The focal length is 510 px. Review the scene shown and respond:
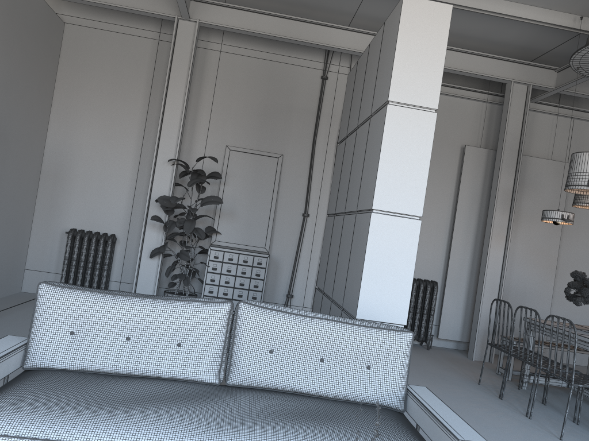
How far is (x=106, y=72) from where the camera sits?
7117mm

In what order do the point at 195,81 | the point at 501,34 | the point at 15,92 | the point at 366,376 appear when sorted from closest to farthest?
the point at 366,376 < the point at 15,92 < the point at 501,34 < the point at 195,81

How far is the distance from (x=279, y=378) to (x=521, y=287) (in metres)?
5.92

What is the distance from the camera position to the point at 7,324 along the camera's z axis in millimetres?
5176

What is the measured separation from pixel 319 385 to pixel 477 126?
604cm

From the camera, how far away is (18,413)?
203 cm

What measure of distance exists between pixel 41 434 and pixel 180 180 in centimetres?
547

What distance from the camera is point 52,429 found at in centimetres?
198

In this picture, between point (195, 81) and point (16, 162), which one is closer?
point (16, 162)

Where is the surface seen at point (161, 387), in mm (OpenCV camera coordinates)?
(-650, 819, 2499)

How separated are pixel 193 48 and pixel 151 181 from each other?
5.89 feet

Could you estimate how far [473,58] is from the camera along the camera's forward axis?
22.9 ft

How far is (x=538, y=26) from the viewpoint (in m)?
6.30

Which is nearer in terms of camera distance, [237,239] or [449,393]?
[449,393]

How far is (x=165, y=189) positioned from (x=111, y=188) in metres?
1.06

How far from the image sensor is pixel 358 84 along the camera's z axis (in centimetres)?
512

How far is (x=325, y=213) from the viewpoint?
741 cm

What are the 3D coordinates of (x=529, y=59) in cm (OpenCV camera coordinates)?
(337, -232, 733)

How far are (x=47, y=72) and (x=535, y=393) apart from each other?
6.83 metres

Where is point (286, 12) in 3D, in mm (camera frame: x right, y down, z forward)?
(-114, -2851, 6974)

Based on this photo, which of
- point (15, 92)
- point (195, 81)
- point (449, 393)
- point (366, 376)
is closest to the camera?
point (366, 376)

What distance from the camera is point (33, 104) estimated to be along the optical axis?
255 inches

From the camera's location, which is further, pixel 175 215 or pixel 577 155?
pixel 175 215
